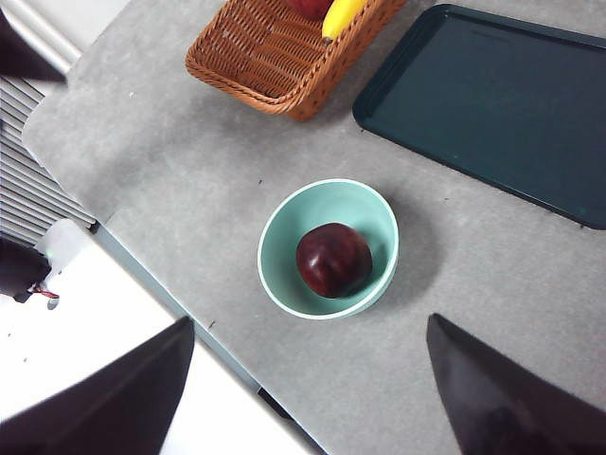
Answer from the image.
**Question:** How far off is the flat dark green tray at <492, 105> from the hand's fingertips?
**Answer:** Looks like 13.5 inches.

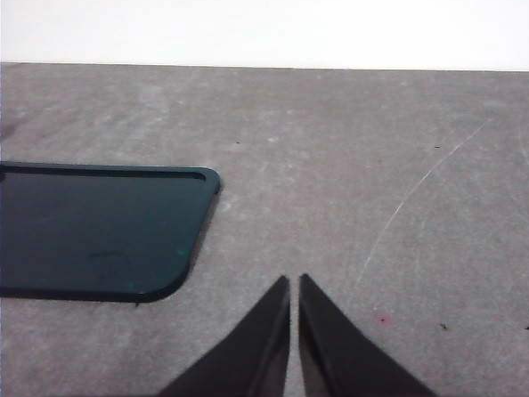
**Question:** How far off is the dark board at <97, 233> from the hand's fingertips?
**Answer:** Looks like 9.7 inches.

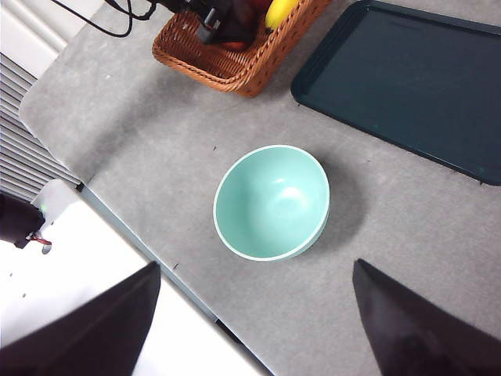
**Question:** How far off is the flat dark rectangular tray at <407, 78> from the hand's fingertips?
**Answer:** Looks like 13.7 inches.

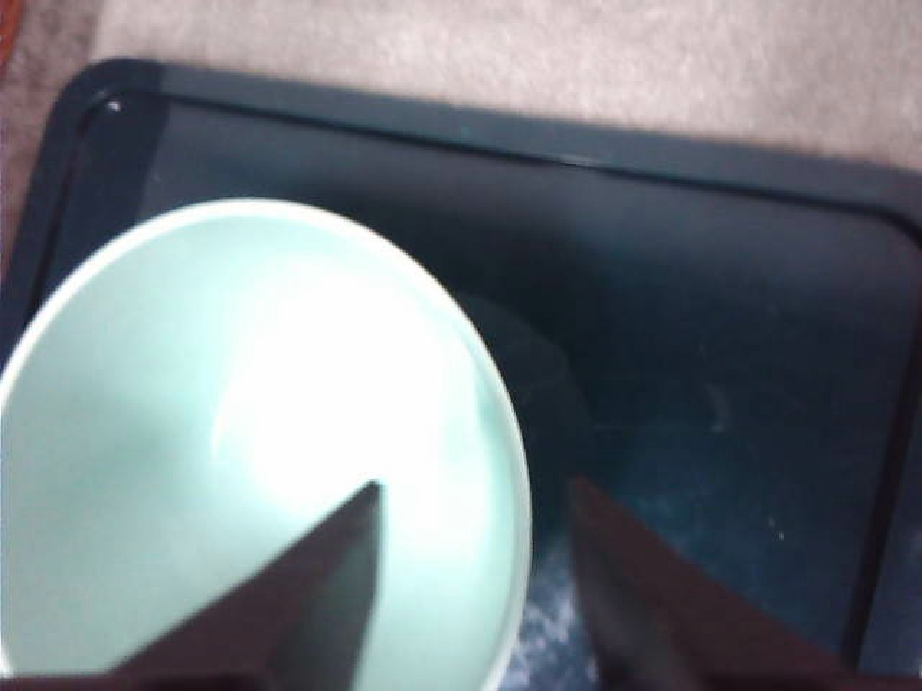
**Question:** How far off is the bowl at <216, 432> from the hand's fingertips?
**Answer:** Looks like 3.6 inches.

